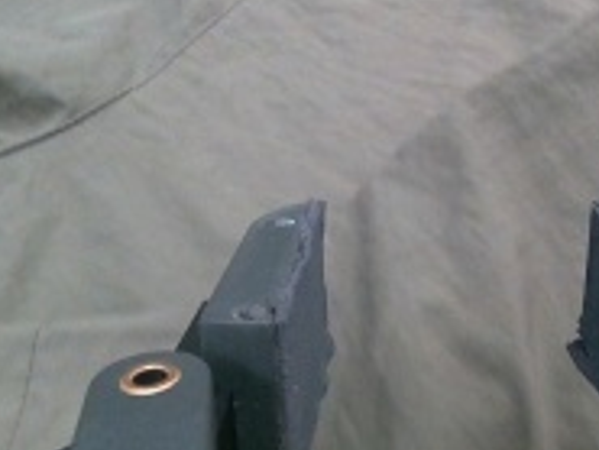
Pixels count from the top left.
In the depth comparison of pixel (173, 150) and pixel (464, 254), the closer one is pixel (464, 254).
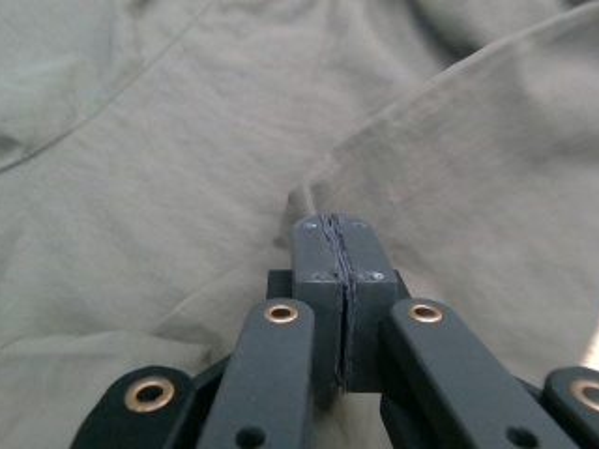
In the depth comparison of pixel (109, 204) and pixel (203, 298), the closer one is pixel (203, 298).
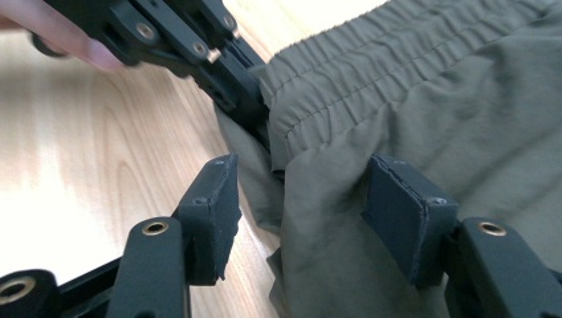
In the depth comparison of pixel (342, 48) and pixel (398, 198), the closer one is pixel (398, 198).
